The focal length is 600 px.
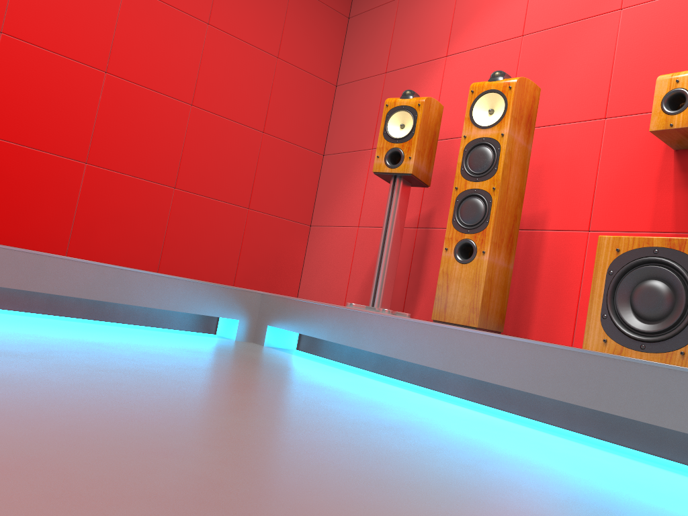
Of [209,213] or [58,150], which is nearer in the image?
[58,150]

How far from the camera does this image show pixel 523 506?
915 mm

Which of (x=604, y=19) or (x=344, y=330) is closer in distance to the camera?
(x=344, y=330)

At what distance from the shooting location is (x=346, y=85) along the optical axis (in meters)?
4.07

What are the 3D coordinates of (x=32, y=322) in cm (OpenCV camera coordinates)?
(-112, 23, 214)

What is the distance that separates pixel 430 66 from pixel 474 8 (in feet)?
1.26

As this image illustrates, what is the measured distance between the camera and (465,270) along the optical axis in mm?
2311

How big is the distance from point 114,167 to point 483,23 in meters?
2.14

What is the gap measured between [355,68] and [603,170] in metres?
2.02

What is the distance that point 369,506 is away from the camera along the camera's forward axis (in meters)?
0.78

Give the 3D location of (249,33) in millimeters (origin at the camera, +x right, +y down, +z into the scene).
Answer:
(-587, -1398, 3706)

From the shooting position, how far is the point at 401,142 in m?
2.74

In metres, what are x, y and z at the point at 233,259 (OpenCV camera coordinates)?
(-0.69, 0.01, 3.71)

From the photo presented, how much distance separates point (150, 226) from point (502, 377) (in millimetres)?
2276

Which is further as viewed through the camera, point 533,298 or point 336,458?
point 533,298

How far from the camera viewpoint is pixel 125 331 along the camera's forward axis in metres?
2.39

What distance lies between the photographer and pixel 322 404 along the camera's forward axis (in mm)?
1500

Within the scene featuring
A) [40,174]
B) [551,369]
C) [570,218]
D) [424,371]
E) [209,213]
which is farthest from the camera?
[209,213]

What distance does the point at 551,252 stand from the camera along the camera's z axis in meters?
2.65

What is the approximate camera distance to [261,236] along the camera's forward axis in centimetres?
384

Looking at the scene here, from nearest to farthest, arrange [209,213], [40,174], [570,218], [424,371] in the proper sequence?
[424,371] < [570,218] < [40,174] < [209,213]

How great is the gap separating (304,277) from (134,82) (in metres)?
1.60

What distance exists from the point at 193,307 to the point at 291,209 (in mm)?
1425
